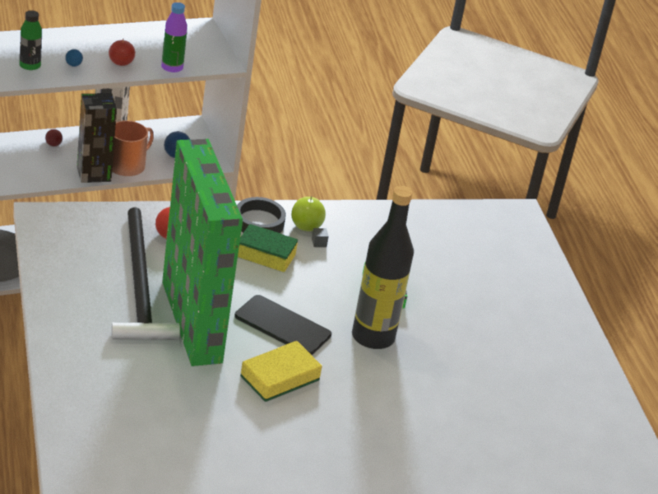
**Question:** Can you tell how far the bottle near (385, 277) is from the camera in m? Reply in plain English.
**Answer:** About 2.71 m.

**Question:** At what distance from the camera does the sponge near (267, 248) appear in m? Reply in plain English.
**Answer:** Close to 2.92 m.

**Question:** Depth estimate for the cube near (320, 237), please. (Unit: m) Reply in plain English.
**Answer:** Maybe 2.99 m.

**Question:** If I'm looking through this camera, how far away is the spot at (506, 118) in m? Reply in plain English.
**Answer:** It's roughly 4.08 m from the lens.

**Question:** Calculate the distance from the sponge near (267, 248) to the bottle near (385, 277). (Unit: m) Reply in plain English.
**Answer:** About 0.30 m, straight-line.

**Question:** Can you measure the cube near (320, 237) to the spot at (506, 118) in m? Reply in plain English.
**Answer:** Estimated: 1.21 m.

